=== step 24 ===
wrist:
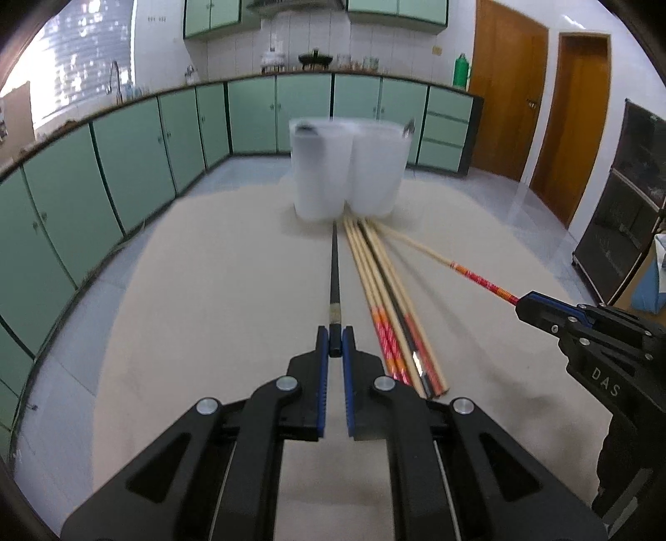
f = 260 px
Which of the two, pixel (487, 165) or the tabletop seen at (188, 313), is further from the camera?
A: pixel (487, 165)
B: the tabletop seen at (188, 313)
A: pixel (487, 165)
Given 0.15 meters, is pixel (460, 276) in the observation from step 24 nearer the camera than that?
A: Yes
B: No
B: No
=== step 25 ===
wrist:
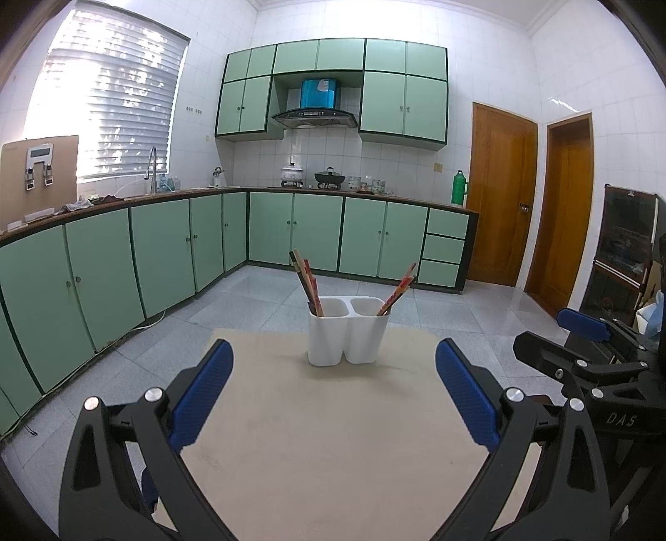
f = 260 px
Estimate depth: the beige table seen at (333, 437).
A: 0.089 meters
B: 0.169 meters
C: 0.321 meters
C: 0.321 meters
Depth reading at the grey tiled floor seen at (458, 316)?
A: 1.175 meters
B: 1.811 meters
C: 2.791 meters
B: 1.811 meters
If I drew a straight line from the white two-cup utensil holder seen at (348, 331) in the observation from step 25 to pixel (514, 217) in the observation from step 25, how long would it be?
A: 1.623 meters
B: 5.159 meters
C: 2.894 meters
C: 2.894 meters
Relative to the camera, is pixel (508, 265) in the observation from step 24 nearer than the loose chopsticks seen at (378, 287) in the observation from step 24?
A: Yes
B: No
B: No
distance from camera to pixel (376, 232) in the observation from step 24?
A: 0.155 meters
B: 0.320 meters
B: 0.320 meters
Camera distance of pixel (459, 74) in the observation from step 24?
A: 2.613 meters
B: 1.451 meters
B: 1.451 meters
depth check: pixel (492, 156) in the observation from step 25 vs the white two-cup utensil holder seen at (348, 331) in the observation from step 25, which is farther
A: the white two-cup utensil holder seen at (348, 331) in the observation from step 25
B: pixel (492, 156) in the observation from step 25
B: pixel (492, 156) in the observation from step 25
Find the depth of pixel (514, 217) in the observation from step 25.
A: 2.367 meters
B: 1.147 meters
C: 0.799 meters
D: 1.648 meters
A: 2.367 meters
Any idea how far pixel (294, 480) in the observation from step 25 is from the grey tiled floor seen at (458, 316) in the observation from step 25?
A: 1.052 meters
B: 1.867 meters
B: 1.867 meters
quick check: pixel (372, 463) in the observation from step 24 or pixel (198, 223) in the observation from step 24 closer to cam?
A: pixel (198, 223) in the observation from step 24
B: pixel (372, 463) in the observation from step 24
B: pixel (372, 463) in the observation from step 24
